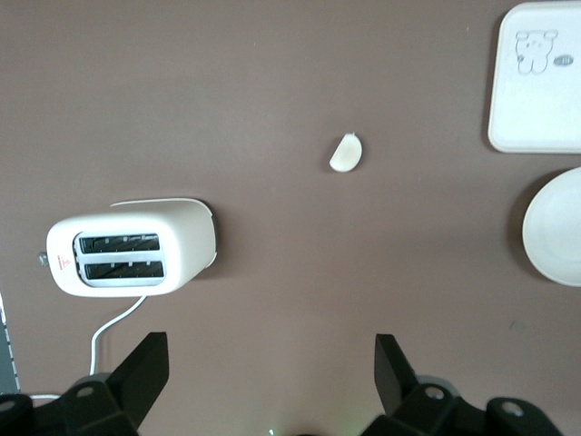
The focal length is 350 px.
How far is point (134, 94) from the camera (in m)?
0.633
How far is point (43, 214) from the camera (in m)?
0.698
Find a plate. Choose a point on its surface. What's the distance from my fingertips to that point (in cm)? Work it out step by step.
Where the fingertips would meet: pixel (271, 355), depth ≈ 16.4 cm
Plate: pixel (551, 224), depth ≈ 58.7 cm
Forward = object depth - fingertip depth = 58.7 - 16.4 = 42.3 cm
Right of the fingertips ≈ 44.5 cm
Down from the fingertips ≈ -5.7 cm
Straight-line distance = √(forward² + right² + down²) = √(42.3² + 44.5² + (-5.7)²) = 61.7 cm
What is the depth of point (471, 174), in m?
0.594
